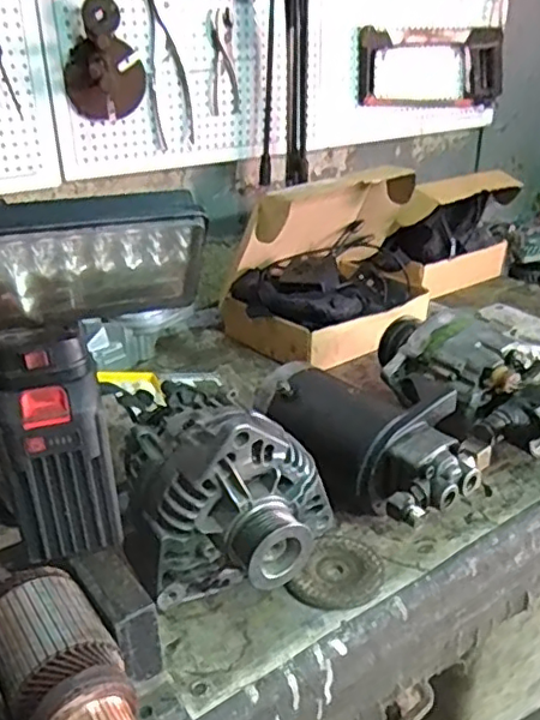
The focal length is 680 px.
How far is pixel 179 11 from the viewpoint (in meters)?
1.039

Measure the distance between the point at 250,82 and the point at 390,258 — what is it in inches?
15.46

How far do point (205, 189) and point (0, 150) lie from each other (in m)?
0.369

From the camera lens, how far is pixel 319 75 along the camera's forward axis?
1233 mm

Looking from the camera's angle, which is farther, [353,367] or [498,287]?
[498,287]

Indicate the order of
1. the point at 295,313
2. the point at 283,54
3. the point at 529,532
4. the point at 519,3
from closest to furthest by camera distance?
the point at 529,532
the point at 295,313
the point at 283,54
the point at 519,3

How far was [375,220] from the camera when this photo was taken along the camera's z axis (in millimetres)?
1222

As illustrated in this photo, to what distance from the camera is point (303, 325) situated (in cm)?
100.3

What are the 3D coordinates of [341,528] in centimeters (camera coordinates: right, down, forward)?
(7.4, 17.4, 69.7)

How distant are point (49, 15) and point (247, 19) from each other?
314 millimetres

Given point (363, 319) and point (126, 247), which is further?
point (363, 319)

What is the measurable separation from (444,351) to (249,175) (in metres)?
0.608

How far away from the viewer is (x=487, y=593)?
692 mm

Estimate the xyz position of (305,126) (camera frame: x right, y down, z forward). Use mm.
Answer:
(62, -404, 1209)

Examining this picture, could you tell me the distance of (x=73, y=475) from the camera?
49.4 centimetres

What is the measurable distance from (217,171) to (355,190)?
0.800 ft

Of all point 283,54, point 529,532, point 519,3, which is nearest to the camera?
point 529,532

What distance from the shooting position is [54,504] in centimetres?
49.9

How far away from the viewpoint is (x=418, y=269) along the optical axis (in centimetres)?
124.3

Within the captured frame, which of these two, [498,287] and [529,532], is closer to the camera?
[529,532]

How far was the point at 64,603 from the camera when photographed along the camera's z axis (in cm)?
46.3

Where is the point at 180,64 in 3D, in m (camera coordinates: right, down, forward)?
(-0.135, -0.447, 1.064)

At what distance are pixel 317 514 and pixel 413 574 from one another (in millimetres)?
109
